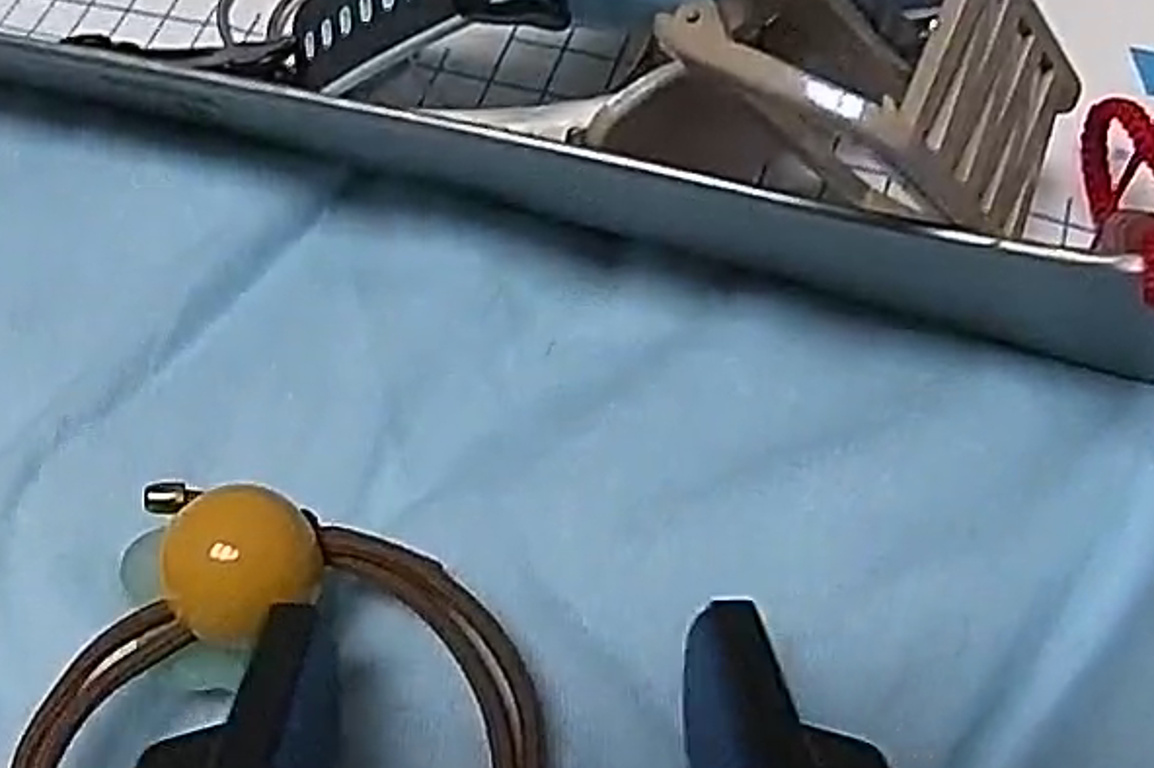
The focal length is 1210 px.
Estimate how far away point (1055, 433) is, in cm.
14.7
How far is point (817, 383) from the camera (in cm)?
15.9
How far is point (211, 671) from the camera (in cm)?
13.1
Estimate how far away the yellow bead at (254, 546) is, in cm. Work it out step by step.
Actual size ≈ 1.8 cm
Opposite edges: (174, 617), (299, 508)
Size in pixels = sqrt((299 - 174)^2 + (617 - 508)^2) = 166 px
Distance = focal length * actual size / size in pixels = 1210 * 1.8 / 166 = 13.1 cm
